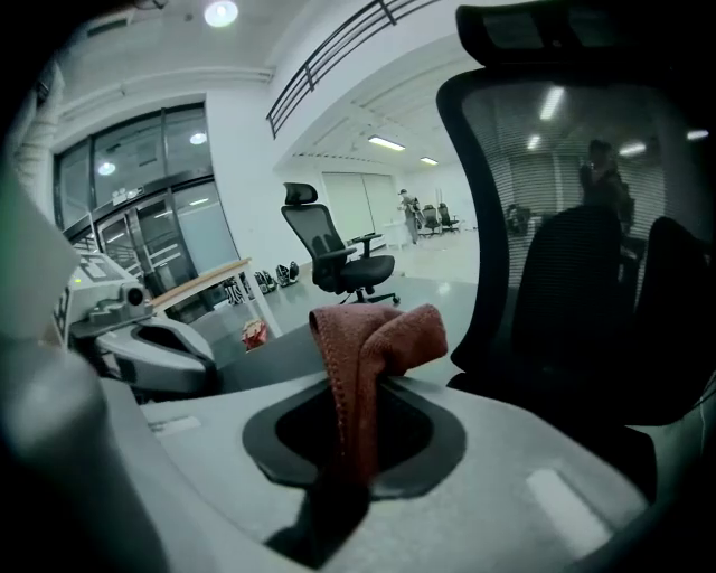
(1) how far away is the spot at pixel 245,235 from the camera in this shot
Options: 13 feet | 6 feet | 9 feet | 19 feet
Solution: 9 feet
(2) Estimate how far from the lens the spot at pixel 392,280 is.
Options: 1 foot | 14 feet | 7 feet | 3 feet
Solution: 7 feet
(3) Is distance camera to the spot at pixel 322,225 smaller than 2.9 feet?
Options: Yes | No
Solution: No
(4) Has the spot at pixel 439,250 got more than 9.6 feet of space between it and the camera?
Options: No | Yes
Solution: Yes
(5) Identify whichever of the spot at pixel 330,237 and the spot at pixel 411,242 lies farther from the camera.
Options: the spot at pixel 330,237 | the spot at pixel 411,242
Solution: the spot at pixel 411,242
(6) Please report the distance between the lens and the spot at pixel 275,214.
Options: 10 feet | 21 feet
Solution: 10 feet
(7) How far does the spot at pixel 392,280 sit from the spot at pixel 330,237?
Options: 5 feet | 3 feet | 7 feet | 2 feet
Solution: 3 feet
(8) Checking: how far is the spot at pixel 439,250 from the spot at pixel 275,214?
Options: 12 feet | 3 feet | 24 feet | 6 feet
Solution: 12 feet
